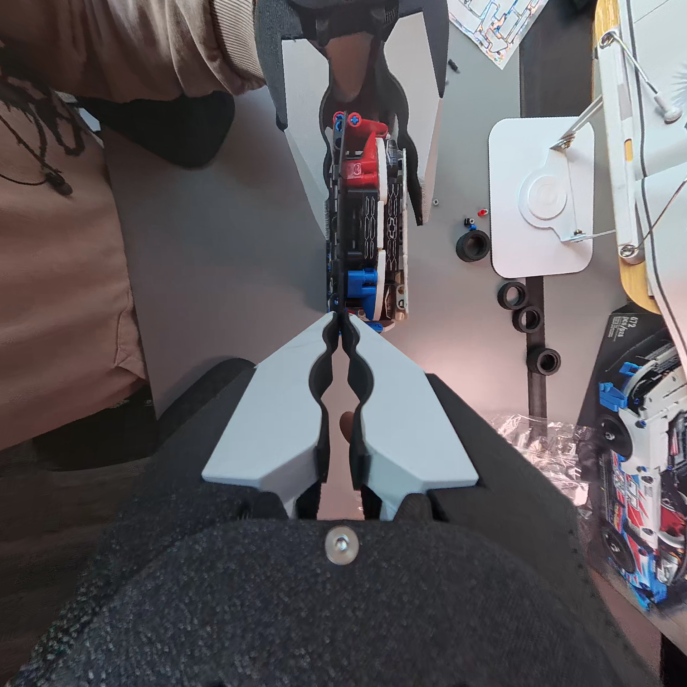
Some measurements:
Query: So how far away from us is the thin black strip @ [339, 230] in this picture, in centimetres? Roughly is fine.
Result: 15 cm
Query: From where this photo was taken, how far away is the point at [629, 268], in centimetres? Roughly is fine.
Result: 30 cm
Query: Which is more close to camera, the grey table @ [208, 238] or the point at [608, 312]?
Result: The grey table @ [208, 238]
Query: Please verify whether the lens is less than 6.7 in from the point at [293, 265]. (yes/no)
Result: No
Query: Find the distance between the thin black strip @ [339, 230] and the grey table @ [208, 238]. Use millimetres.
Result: 318 mm
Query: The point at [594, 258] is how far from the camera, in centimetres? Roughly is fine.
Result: 46 cm
